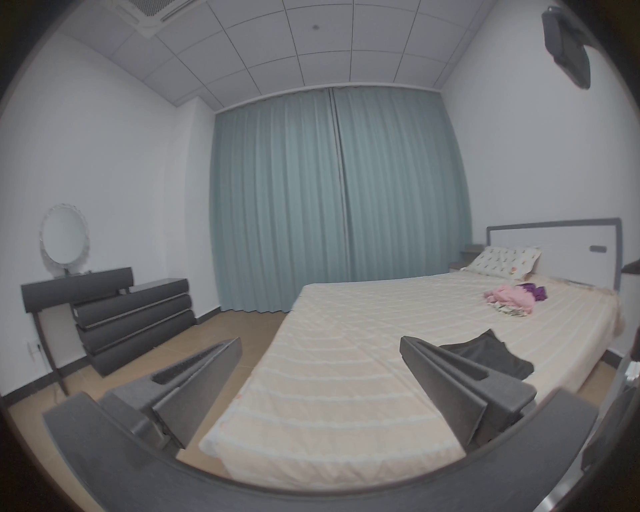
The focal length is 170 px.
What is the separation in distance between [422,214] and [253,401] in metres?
2.15

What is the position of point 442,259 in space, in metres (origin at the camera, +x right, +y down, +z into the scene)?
(1.490, 0.039, 1.823)

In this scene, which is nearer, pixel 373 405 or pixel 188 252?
pixel 373 405

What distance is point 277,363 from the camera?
1.579 feet

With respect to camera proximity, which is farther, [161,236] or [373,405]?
[161,236]

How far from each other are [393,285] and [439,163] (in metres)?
1.67

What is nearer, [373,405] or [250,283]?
[373,405]

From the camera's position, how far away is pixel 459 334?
20.15 inches

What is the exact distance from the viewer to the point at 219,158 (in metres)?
1.97

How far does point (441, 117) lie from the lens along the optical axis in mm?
1642

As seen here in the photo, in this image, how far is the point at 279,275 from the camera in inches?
78.35

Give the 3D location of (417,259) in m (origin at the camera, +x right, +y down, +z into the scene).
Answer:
(1.127, 0.040, 1.818)

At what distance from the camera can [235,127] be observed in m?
1.92

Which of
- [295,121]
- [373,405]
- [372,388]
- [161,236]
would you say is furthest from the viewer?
[295,121]

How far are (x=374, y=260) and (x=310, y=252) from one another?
2.330 ft

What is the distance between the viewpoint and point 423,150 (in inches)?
67.56

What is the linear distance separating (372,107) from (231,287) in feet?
9.68

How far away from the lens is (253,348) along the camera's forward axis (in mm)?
1234

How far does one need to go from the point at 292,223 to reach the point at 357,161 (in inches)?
40.69

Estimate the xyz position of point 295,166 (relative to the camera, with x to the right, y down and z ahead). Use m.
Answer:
(-0.273, -1.045, 1.885)

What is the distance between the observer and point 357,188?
1.83 m

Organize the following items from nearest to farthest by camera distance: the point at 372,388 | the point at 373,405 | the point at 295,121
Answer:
the point at 373,405 → the point at 372,388 → the point at 295,121

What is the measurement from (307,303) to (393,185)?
1603 mm
